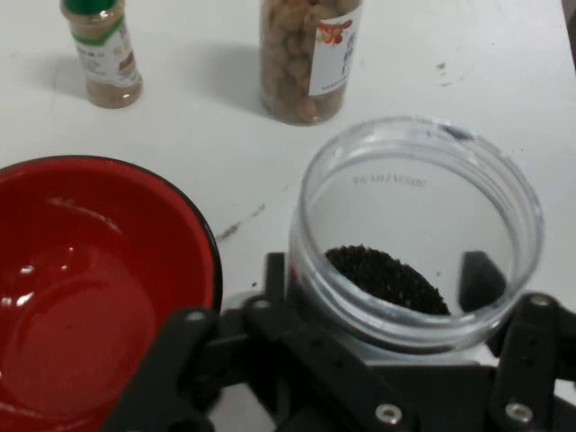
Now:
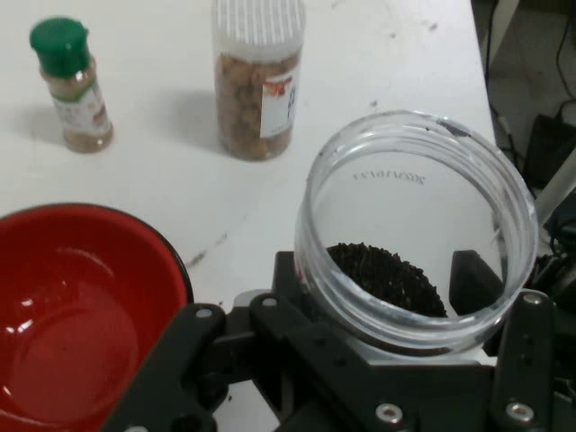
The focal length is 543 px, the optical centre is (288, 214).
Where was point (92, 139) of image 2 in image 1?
[117, 91]
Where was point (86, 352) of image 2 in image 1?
[95, 332]
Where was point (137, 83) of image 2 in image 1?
[171, 34]
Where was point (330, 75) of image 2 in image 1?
[391, 33]
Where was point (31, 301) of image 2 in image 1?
[33, 269]
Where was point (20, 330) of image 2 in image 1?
[19, 303]
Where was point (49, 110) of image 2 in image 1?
[74, 61]
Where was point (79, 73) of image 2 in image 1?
[104, 11]
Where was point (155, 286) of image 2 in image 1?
[177, 259]
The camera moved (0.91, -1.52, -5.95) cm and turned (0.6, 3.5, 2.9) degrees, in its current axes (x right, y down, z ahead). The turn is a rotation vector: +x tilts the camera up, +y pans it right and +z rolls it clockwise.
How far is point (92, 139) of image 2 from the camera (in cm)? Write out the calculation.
Match in image 1: (117, 91)
Lens distortion: small
With the camera's turn undone = (117, 91) rotated by (-0.6, -3.5, -2.9) degrees = (74, 104)
Parallax in y = 104 - 139 = -35 px
Pixels from centre = 104 - 214 = -110 px
Depth = (focal length * move down - pixels from centre * move ahead) / parallax = (543 * (-1.52) - (-110) * (-5.95)) / (-35) = (-825.36 - 654.5) / (-35) = -1479.86 / (-35) = 42.3 cm
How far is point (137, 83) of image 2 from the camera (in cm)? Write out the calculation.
Match in image 1: (171, 34)
Lens distortion: small
With the camera's turn undone = (171, 34) rotated by (-0.6, -3.5, -2.9) degrees = (127, 45)
Parallax in y = 45 - 83 = -38 px
Pixels from centre = 45 - 214 = -169 px
Depth = (focal length * move down - pixels from centre * move ahead) / parallax = (543 * (-1.52) - (-169) * (-5.95)) / (-38) = (-825.36 - 1005.55) / (-38) = -1830.91 / (-38) = 48.2 cm
